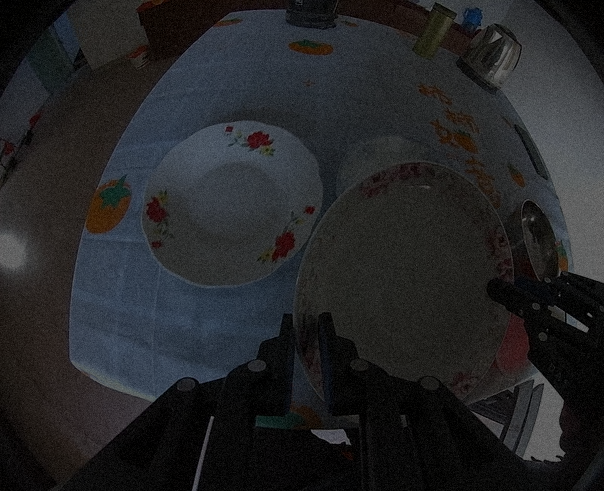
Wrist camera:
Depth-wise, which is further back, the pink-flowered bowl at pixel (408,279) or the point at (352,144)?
point at (352,144)

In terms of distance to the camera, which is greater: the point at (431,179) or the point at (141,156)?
point at (141,156)

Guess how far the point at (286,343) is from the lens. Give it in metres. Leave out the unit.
0.090

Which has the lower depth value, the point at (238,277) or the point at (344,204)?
point at (344,204)

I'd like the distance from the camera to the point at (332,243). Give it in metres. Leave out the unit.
0.128

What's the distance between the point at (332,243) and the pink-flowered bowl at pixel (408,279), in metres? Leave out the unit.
0.062

